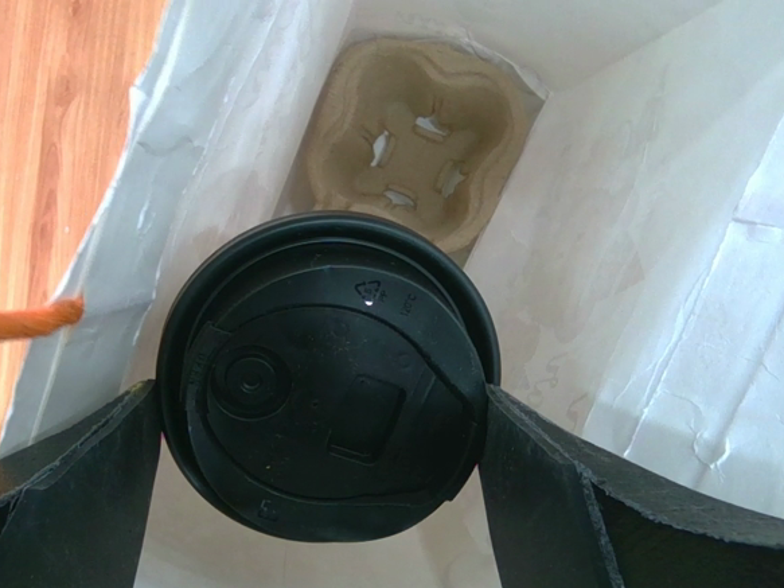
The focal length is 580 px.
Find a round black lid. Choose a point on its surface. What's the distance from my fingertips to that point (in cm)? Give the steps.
Where the fingertips would meet: pixel (321, 400), depth ≈ 14.9 cm
Round black lid: pixel (330, 359), depth ≈ 13.1 cm
Forward = object depth - fingertip depth = 13.1 - 14.9 = -1.8 cm
Right of the fingertips ≈ 0.2 cm
Down from the fingertips ≈ -1.1 cm
Total distance = √(forward² + right² + down²) = √((-1.8)² + 0.2² + (-1.1)²) = 2.1 cm
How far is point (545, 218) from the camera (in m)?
0.24
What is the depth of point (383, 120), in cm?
29.7
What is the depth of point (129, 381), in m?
0.15
